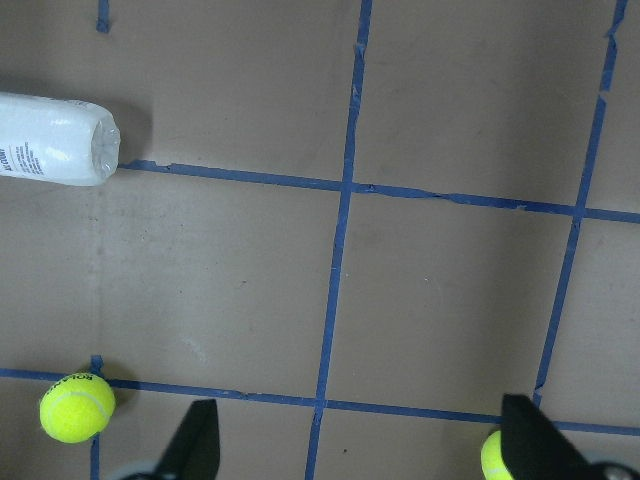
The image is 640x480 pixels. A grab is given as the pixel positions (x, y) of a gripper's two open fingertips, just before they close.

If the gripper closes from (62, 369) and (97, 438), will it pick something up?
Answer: Yes

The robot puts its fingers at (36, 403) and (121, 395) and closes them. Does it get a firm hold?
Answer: Yes

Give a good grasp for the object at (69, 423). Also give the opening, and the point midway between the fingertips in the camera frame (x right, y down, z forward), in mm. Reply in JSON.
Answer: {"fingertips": [[46, 377], [114, 431]], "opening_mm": 88, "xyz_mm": [-249, 171, 468]}

